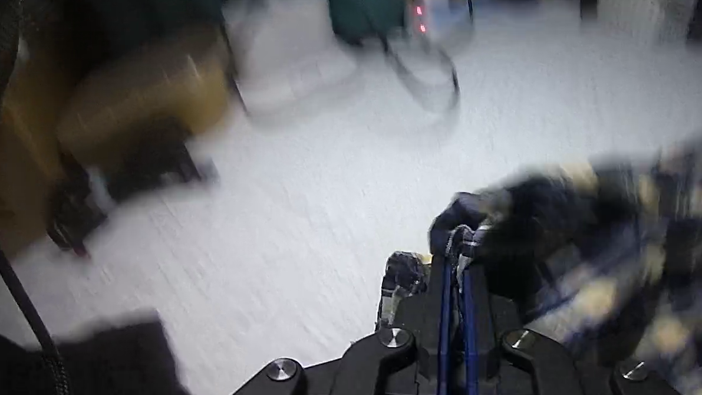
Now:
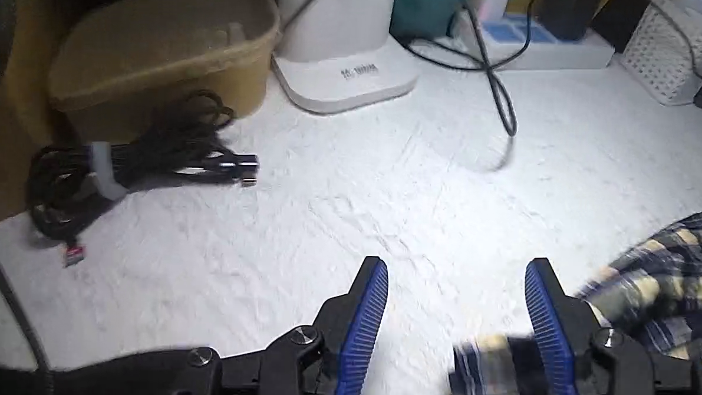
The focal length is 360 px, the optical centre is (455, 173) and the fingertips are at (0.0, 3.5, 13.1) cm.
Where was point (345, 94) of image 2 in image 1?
[288, 96]
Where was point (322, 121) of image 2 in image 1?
[272, 123]
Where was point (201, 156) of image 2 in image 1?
[171, 169]
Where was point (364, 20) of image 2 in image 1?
[302, 33]
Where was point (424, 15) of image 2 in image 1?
[363, 16]
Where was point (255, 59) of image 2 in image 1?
[208, 84]
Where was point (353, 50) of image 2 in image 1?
[296, 59]
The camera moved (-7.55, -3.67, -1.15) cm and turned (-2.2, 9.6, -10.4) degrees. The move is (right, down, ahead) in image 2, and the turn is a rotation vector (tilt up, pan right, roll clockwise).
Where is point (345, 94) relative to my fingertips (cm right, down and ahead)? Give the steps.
Match in image 1: (288, 96)
Lens distortion: too large to triangulate
Depth: about 22.3 cm
Right of the camera: about -7.2 cm
Down from the camera: about -5.2 cm
From the fingertips = (right, down, depth) - fingertips = (-7.2, -5.2, 22.3) - (0.0, 3.5, 13.1) = (-7.2, -8.7, 9.2) cm
Would closing now pinch that exact spot? no
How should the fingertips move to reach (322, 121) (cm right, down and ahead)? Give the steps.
Match in image 1: (272, 123)
Lens distortion: too large to triangulate
Depth: about 21.6 cm
Right of the camera: about -8.5 cm
Down from the camera: about -3.3 cm
From the fingertips = (right, down, depth) - fingertips = (-8.5, -3.3, 21.6) - (0.0, 3.5, 13.1) = (-8.5, -6.8, 8.5) cm
Would closing now pinch that exact spot? no
